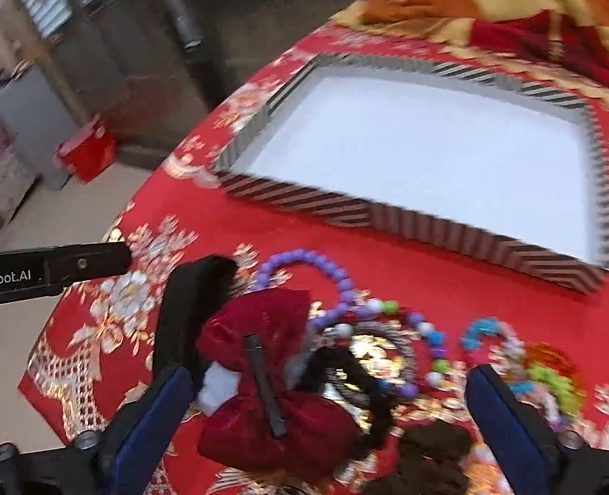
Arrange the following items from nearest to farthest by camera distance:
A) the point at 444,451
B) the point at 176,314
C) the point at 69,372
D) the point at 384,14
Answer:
the point at 444,451
the point at 176,314
the point at 69,372
the point at 384,14

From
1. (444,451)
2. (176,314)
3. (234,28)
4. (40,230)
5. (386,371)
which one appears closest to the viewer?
(444,451)

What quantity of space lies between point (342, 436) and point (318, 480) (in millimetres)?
34

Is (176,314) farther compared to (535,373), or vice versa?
(176,314)

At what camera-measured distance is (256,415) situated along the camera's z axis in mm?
151

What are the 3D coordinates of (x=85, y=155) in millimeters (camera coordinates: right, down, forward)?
(-1531, -662, 1960)

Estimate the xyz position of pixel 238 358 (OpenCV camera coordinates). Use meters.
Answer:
(-0.034, 0.057, 0.166)

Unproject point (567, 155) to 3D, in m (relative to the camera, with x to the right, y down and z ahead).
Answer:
(0.255, -0.096, 0.251)

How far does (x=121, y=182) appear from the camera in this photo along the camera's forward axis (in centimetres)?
191.3

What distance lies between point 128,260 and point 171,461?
0.459ft

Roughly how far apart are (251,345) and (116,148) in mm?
2519

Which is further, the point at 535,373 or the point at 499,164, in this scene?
the point at 499,164

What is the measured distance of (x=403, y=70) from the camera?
351 millimetres

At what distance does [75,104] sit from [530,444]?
2.897 meters

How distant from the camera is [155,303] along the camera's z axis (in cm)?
26.9

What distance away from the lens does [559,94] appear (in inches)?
10.32

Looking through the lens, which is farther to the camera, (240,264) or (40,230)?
(40,230)

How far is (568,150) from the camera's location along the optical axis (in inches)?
10.01

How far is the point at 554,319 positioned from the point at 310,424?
0.174 metres

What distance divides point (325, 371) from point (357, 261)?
0.285 feet

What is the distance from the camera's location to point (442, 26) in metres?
0.414

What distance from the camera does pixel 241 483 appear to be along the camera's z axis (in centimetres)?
17.3

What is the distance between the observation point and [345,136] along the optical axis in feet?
1.071
